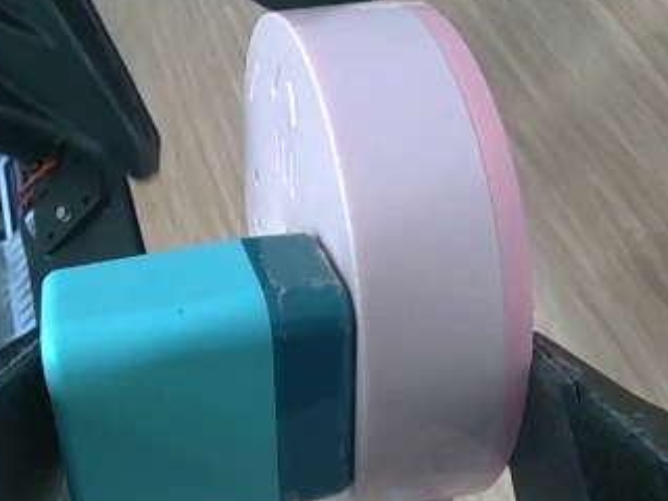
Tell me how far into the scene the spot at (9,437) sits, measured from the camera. 4.5 in
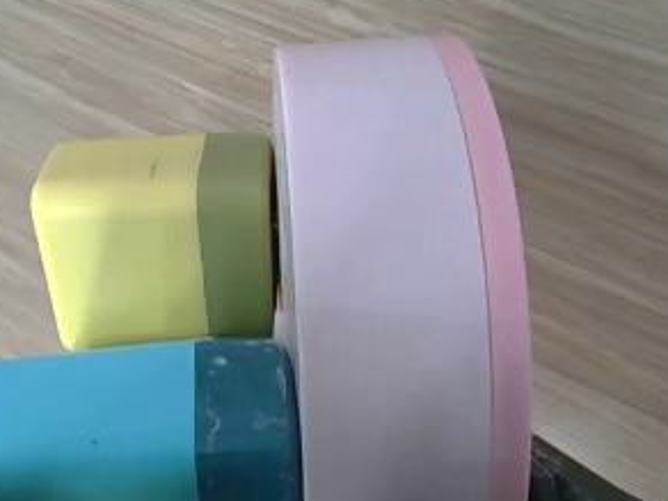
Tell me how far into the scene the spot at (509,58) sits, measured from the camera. 9.4 in
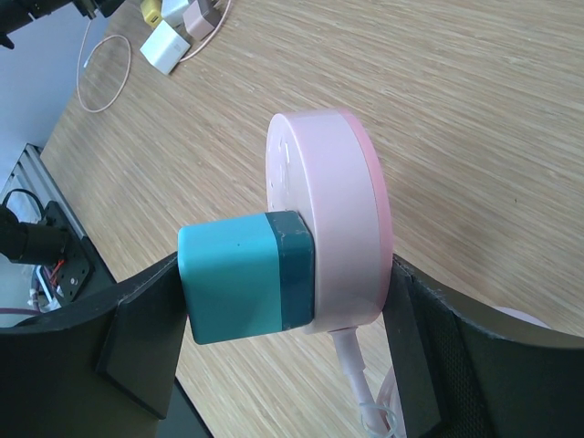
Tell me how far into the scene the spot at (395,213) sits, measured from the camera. 12.0 in
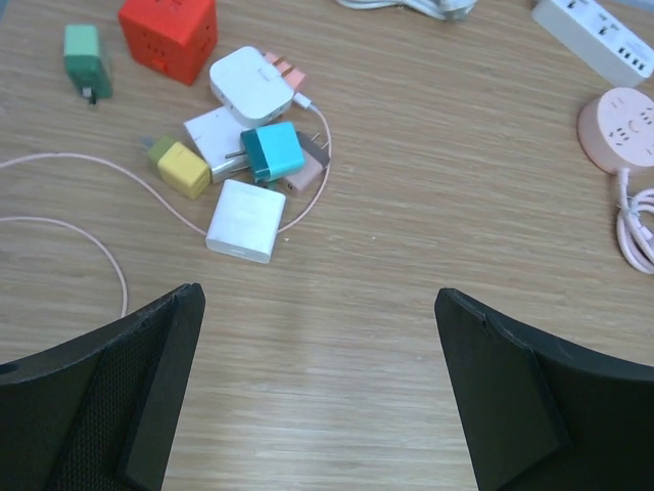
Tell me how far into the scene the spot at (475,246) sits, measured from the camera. 15.9 in
